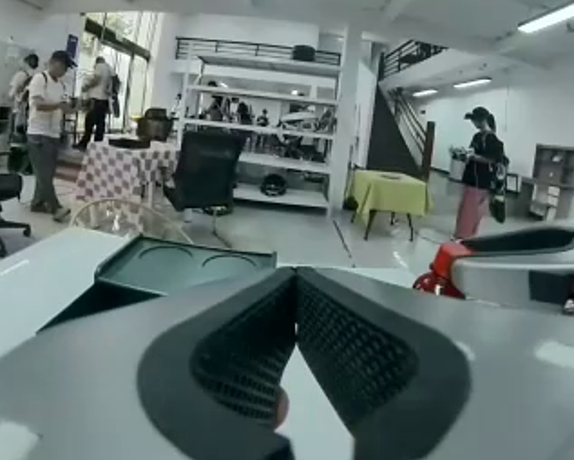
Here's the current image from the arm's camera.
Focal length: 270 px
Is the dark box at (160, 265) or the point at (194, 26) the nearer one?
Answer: the dark box at (160, 265)
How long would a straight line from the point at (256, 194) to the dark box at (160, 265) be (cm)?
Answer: It comes to 298.7 centimetres.
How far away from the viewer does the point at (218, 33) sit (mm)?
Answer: Around 4039 millimetres.
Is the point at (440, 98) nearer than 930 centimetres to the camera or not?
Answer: Yes.
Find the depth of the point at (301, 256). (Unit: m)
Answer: Around 2.432 metres.
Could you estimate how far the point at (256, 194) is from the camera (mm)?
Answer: It's roughly 3348 millimetres from the lens.
